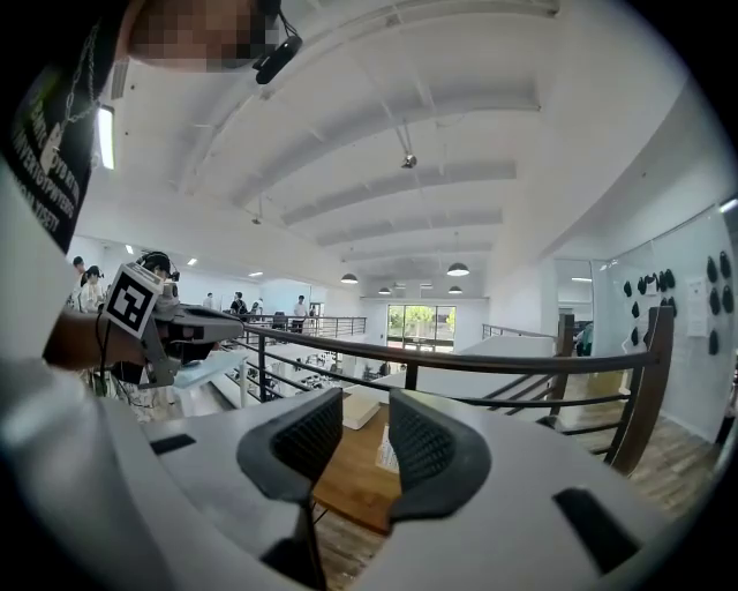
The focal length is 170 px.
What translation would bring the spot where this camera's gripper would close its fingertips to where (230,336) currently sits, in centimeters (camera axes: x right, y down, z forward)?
(-19.7, -0.2, 10.6)

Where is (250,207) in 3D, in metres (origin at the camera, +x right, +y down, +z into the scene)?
(-2.990, -2.374, 3.582)

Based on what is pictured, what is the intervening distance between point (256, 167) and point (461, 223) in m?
4.54

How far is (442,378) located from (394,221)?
4.01 metres

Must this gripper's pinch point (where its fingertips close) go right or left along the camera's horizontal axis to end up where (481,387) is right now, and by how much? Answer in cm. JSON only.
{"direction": "right", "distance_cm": 139.0}

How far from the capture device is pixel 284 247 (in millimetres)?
4647

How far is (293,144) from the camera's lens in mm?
1993

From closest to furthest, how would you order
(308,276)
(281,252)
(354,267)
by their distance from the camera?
1. (281,252)
2. (308,276)
3. (354,267)

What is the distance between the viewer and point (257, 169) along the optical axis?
235.2cm

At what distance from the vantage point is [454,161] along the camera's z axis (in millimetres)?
2266

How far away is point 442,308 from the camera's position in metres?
5.77

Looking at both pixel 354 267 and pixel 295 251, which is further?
pixel 354 267

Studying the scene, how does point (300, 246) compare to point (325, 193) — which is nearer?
point (325, 193)

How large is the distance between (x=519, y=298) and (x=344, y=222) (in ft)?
15.47

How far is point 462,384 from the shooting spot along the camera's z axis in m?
1.92

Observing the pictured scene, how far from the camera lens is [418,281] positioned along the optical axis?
609.2 cm

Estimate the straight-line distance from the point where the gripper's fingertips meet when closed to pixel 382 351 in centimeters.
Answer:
85.5

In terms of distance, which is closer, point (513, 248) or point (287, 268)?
point (513, 248)

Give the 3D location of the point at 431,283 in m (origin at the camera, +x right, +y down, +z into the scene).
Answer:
(2.217, -0.644, 6.001)

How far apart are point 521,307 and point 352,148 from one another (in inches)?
172.23

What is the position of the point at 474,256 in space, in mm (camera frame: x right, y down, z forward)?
(3522, -1500, 5257)

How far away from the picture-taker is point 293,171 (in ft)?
7.64

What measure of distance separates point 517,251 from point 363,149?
137.23 inches

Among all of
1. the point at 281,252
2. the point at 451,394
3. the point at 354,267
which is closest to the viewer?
the point at 451,394

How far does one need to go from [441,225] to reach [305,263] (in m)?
4.05

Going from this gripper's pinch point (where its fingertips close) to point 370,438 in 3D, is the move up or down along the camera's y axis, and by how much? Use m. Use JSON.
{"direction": "down", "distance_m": 0.464}

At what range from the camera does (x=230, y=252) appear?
11.781 feet
